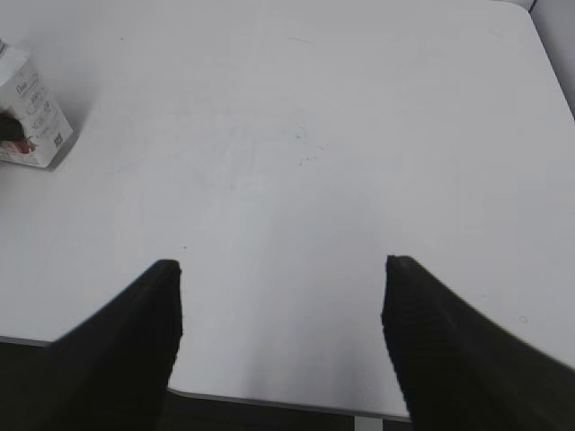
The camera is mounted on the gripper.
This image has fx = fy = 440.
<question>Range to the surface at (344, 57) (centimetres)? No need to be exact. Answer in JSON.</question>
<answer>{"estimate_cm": 57}</answer>
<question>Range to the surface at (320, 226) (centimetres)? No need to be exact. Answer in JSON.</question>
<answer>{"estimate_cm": 41}</answer>
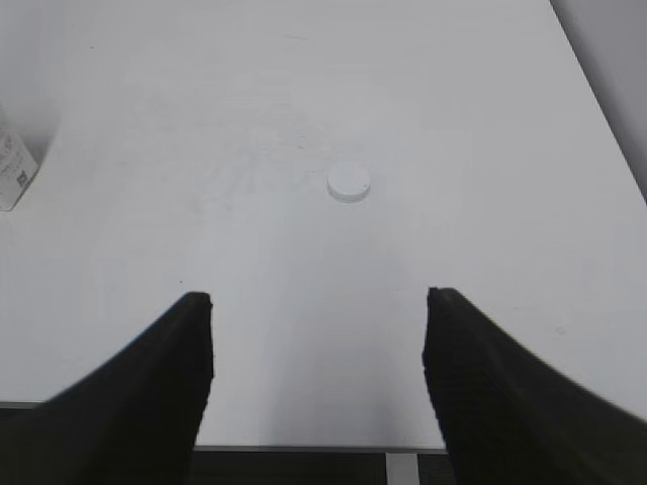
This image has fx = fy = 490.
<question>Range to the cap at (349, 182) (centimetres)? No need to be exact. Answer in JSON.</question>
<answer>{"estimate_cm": 45}</answer>
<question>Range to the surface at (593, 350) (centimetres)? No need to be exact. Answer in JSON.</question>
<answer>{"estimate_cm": 37}</answer>
